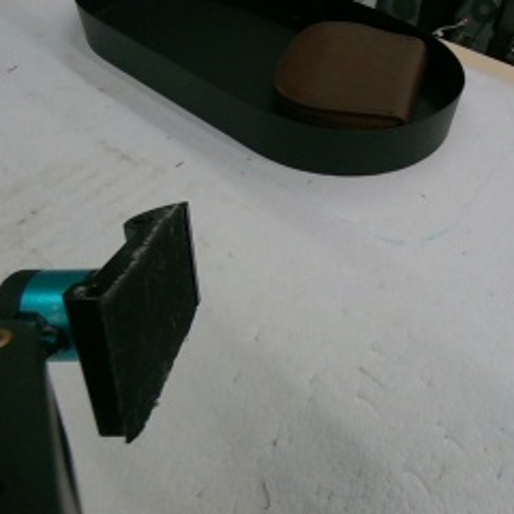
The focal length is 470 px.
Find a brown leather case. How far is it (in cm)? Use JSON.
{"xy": [350, 69], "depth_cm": 27.7}
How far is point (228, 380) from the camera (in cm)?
17.2
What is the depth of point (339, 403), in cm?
17.0
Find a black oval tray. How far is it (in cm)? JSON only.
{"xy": [200, 48], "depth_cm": 34.1}
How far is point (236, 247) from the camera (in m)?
0.216
